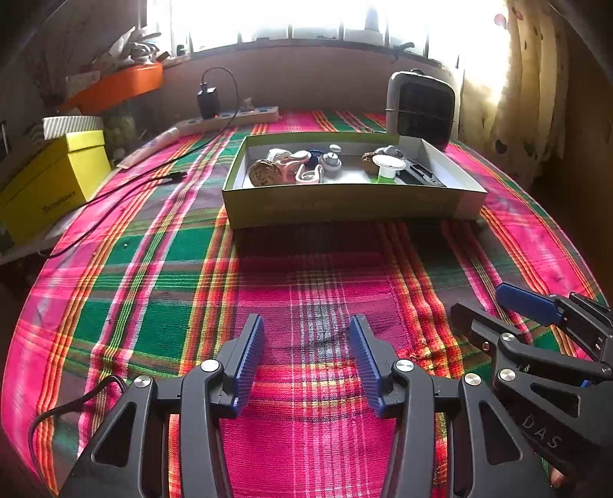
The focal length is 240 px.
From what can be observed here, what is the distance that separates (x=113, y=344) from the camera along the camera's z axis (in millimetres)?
110

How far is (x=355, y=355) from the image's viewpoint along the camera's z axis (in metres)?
0.102

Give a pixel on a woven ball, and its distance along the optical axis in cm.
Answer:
[263, 173], 20.0 cm

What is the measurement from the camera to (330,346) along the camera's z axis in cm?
11.9

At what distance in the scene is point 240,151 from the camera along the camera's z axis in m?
0.222

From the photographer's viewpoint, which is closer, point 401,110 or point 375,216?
point 375,216

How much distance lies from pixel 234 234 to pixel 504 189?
0.395m

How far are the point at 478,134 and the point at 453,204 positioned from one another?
27.94 inches

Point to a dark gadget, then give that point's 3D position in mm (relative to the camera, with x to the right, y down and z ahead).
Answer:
(422, 177), at (120, -86, 215)

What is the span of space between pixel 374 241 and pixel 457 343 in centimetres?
9.6

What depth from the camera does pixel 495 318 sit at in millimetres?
92

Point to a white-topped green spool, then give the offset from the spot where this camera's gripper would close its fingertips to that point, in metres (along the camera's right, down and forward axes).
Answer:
(388, 167), offset (0.077, -0.121, 0.069)

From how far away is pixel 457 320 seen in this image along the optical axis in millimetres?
118

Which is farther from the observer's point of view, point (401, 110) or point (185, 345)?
point (401, 110)

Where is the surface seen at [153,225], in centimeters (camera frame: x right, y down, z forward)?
(-15.1, -3.4, 19.5)

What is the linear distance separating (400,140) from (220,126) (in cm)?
37.2

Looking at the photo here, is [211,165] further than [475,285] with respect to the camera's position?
Yes

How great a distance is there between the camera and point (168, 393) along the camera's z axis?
0.061 metres

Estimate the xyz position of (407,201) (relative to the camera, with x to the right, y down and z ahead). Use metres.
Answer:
(0.083, -0.048, 0.177)

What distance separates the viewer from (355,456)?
0.255ft
